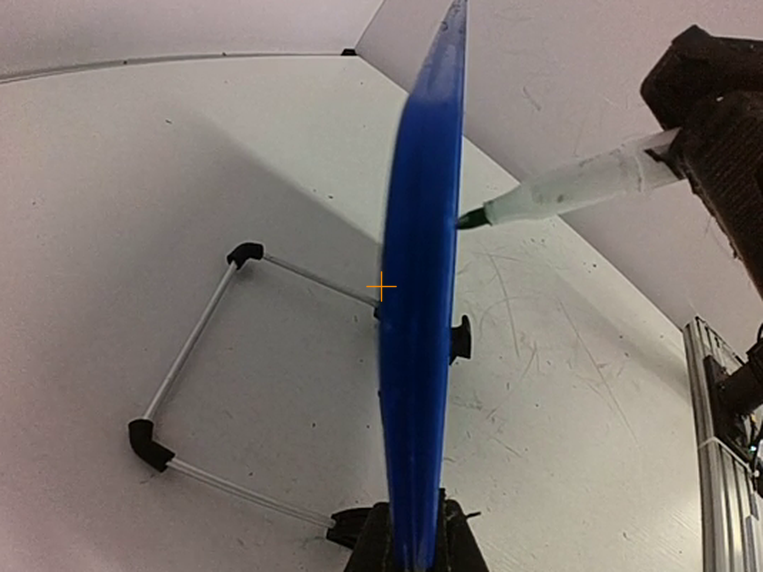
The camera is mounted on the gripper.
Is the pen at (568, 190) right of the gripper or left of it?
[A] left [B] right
[B] right
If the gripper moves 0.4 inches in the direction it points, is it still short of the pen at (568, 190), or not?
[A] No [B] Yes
[B] Yes
